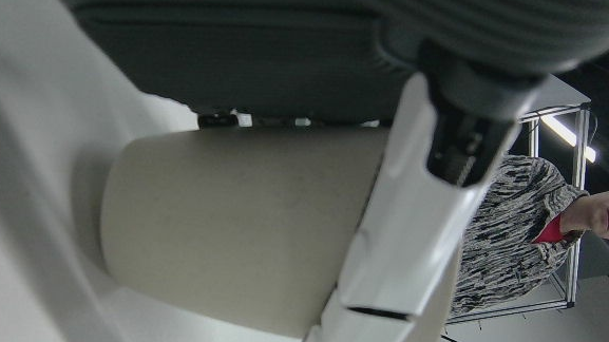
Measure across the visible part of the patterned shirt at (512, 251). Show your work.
Physical size: about 47.1 cm
Edge pixels: (484, 306), (556, 170)
Size in pixels = sqrt((556 - 484)^2 + (306 - 170)^2) = 154 px
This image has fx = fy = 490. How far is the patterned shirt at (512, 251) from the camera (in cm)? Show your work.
Depth = focal length * physical size / size in pixels = 490 * 47.1 / 154 = 149.9 cm
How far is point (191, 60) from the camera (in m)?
0.09
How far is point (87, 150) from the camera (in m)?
0.17
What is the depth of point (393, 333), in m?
0.09
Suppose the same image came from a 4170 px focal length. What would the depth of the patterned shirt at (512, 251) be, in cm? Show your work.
Depth = focal length * physical size / size in pixels = 4170 * 47.1 / 154 = 1275.4 cm
